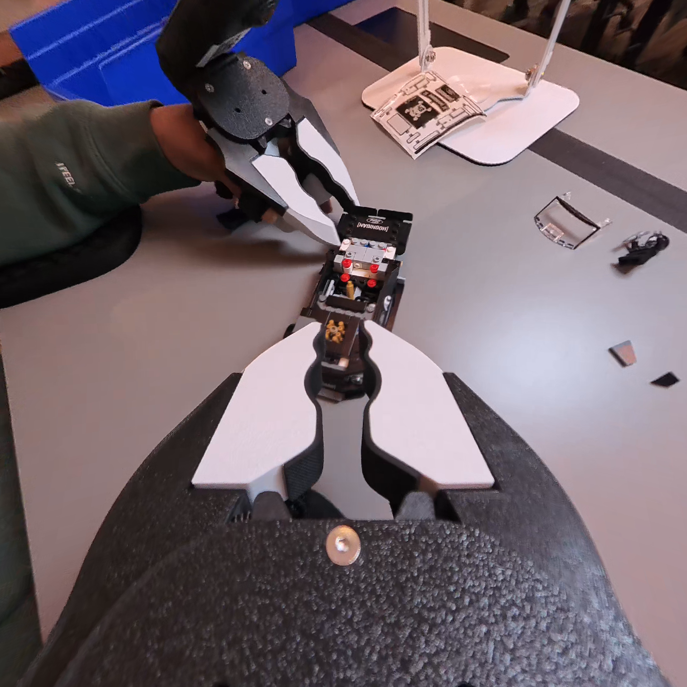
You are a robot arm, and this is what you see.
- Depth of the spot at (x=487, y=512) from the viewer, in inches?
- Estimated at 2.3 in.
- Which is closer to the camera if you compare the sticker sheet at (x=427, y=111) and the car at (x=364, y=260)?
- The car is closer.
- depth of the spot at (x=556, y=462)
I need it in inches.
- 7.5 in or so.
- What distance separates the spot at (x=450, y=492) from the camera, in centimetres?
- The camera is 6.2 cm from the spot at (x=450, y=492).
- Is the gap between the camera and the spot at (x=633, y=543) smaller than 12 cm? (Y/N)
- N
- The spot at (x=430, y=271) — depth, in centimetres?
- Looks like 26.2 cm.
